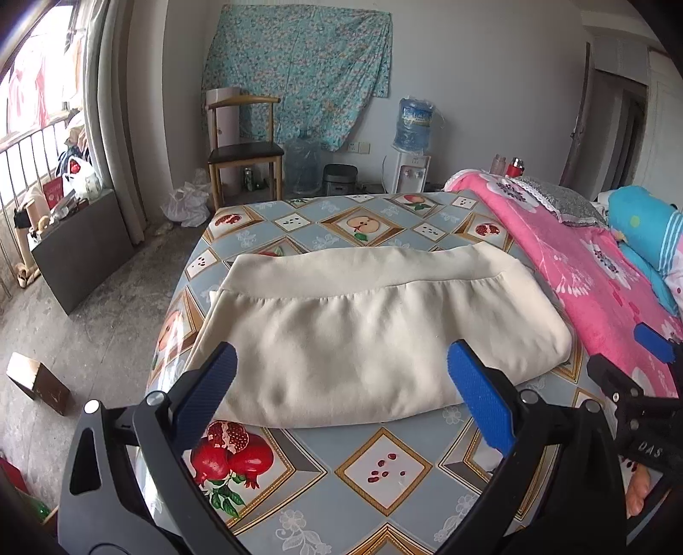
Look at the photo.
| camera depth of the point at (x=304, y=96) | 1569 mm. |
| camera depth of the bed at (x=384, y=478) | 184 mm. |
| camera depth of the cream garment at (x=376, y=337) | 288 mm. |
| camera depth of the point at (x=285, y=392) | 225 mm. |
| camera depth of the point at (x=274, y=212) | 562 mm. |
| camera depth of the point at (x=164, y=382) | 238 mm. |
